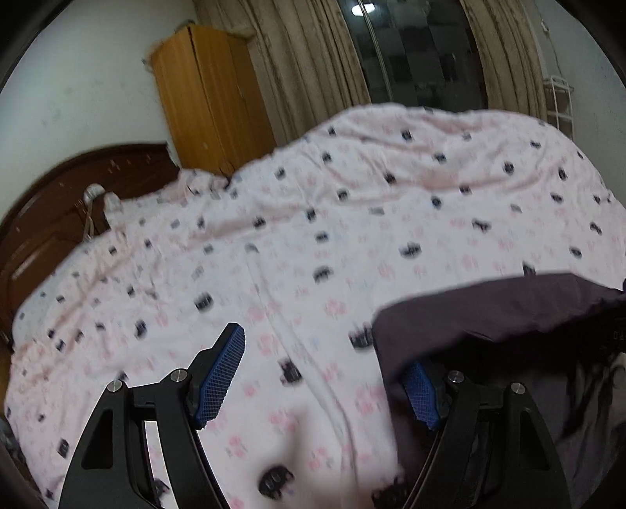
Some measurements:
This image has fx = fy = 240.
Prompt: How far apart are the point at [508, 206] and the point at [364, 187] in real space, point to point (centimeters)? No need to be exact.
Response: 33

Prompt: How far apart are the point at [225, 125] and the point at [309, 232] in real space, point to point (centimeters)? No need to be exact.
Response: 125

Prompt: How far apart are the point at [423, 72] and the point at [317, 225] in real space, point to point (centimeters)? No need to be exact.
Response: 168

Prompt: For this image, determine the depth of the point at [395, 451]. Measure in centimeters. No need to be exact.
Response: 13

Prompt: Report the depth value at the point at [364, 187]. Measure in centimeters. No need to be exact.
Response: 53

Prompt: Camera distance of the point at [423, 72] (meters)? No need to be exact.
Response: 1.18

